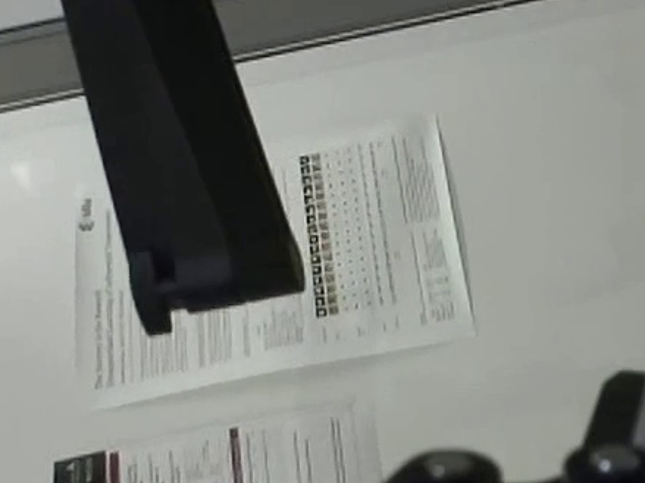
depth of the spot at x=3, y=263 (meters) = 3.0
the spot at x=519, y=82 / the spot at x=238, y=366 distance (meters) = 1.0
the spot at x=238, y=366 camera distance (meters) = 2.7
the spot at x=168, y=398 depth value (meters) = 2.7
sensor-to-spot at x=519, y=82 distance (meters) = 2.9
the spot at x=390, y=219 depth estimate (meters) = 2.8
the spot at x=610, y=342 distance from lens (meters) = 2.4
